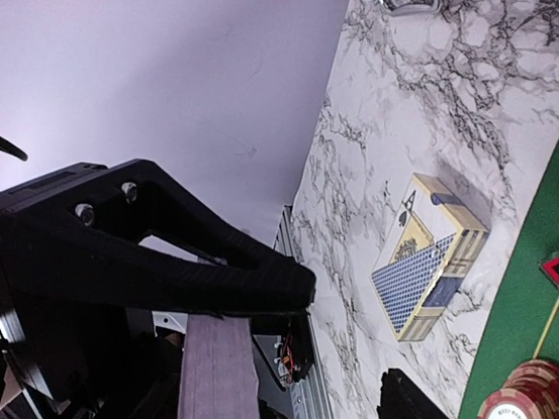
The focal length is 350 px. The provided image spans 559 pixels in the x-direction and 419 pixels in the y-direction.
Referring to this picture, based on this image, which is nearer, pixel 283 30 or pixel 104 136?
pixel 283 30

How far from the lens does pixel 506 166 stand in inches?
6.14

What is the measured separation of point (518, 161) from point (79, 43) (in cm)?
55.9

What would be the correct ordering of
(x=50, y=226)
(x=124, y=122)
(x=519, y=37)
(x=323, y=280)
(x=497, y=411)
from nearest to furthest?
(x=50, y=226), (x=497, y=411), (x=519, y=37), (x=323, y=280), (x=124, y=122)

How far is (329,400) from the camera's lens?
337 millimetres

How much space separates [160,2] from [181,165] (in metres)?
0.271

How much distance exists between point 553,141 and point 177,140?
0.524 metres

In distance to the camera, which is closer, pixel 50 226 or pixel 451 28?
pixel 50 226

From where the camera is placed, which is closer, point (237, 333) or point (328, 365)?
point (237, 333)

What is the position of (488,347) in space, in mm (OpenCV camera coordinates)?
(108, 71, 148)

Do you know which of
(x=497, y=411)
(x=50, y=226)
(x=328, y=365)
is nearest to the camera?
(x=50, y=226)

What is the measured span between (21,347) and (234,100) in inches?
19.25

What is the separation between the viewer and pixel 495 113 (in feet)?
0.541

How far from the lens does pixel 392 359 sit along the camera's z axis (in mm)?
239

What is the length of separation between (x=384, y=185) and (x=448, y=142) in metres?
0.087

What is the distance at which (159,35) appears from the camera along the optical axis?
447 mm

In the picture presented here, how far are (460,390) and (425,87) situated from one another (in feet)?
0.694

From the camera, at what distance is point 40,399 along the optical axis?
0.102m

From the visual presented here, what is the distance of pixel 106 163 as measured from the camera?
1.818 feet

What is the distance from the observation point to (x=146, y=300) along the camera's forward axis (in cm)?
7.6

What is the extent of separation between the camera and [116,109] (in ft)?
1.646

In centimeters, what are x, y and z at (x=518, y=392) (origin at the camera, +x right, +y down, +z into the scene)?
(9.6, 7.4, 10.4)

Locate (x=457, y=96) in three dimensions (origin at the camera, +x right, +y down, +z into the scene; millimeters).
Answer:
(116, -75, 200)
